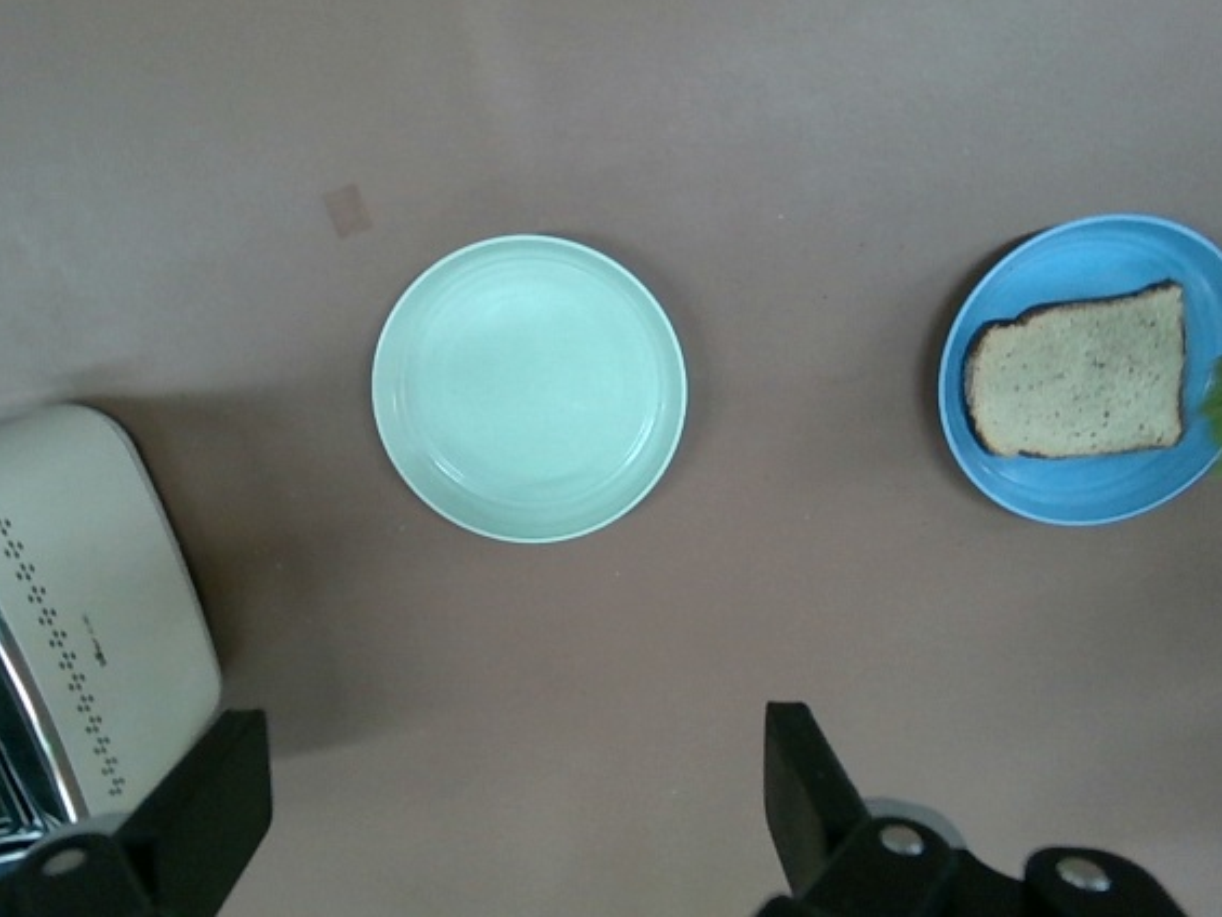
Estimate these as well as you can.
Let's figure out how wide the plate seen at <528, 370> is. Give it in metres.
0.199

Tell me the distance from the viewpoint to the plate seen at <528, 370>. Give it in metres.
0.544

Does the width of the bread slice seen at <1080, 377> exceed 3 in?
Yes.

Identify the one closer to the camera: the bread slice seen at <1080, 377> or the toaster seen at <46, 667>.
toaster

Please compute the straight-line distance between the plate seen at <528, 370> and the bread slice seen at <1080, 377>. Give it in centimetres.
35.0

